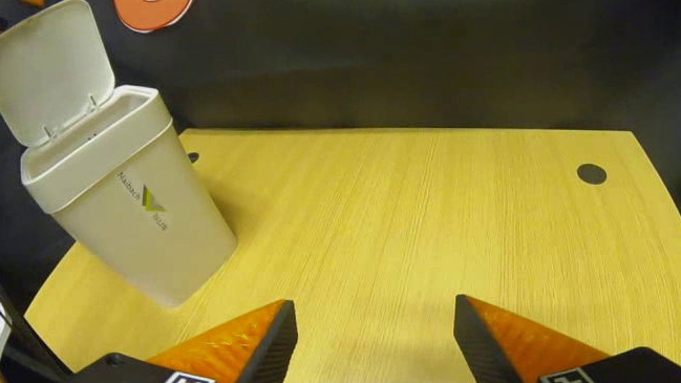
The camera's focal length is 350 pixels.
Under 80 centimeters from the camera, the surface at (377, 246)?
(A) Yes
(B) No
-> (A) Yes
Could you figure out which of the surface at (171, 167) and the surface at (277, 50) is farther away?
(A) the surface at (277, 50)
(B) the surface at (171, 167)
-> (A) the surface at (277, 50)
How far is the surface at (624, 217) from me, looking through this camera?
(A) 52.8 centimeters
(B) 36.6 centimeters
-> (B) 36.6 centimeters
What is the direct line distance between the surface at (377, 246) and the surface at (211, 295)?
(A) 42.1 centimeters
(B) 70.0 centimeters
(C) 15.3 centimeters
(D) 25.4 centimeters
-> (D) 25.4 centimeters
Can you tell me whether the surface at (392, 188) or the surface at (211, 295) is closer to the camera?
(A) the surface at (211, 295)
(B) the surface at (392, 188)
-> (A) the surface at (211, 295)
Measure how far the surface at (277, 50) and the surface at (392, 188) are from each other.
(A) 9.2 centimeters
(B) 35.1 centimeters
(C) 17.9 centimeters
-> (B) 35.1 centimeters
